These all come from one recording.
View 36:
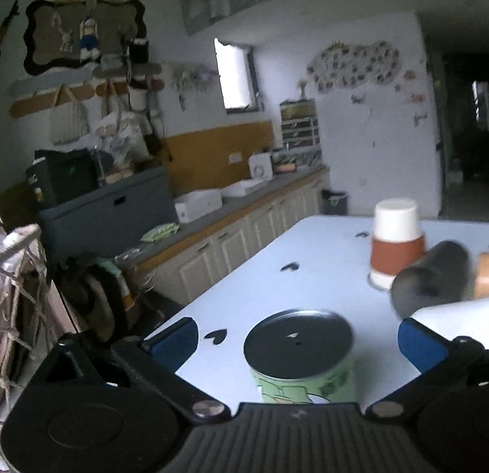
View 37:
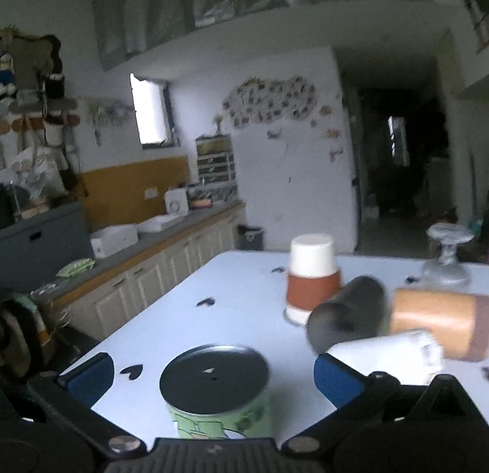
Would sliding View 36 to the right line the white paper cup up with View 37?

no

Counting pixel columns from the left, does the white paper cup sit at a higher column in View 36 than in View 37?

yes

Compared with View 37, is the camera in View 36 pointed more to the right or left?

left

